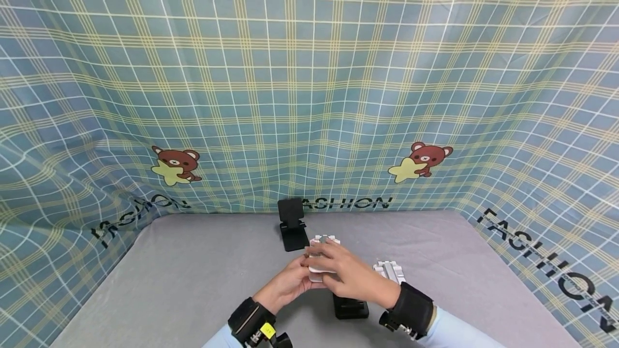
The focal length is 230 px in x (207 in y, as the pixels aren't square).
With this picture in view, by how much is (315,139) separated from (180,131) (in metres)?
0.302

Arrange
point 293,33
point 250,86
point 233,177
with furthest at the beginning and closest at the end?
point 233,177
point 250,86
point 293,33

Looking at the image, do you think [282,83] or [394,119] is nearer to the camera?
[282,83]

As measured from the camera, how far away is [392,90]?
0.467 m

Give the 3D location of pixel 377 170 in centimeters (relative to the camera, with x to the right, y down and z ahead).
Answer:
(18.7, -1.1, 61.4)

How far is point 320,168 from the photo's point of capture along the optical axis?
0.604 metres

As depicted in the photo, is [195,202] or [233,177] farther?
[195,202]

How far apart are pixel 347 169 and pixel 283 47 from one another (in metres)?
0.342

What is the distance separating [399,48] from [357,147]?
233mm

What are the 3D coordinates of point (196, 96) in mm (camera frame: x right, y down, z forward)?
(-218, -167, 440)

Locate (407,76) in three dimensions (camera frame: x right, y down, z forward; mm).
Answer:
(197, -212, 448)

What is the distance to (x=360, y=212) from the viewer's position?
771 millimetres

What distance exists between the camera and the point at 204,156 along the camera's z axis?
1.778 ft

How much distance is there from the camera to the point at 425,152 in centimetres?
58.0

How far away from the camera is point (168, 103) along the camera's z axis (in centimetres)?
43.8

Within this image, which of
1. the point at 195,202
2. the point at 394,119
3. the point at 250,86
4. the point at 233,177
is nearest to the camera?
the point at 250,86

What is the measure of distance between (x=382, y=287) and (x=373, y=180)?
336 mm

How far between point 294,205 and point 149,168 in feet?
1.275

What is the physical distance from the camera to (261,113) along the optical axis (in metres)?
0.480

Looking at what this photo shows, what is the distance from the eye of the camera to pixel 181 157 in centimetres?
53.2

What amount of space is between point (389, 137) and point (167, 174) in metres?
0.564

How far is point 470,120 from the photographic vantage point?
51.8 cm
